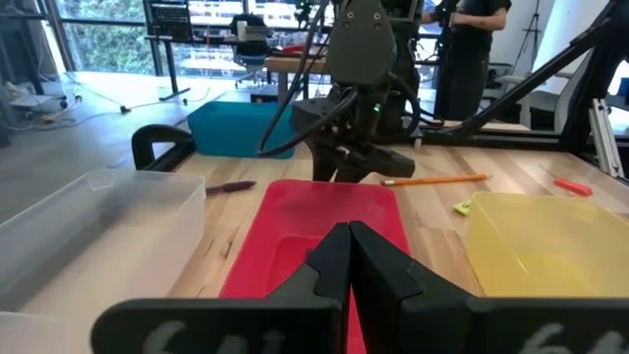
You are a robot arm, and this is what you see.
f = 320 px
Relative to the camera, is point [77, 223] nearer than point [443, 199]? True or false?

true

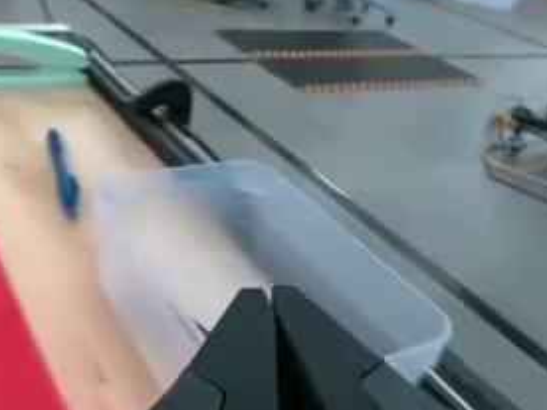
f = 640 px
Relative to the camera, is point [50, 78] nearer than point [375, 199]? True or false?

true

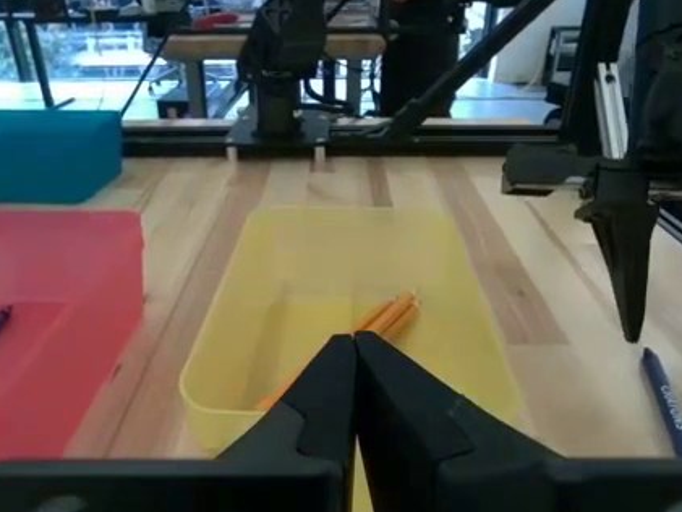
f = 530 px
Relative to the camera, is point [242, 368] nearer than point [342, 451]? True or false?

false

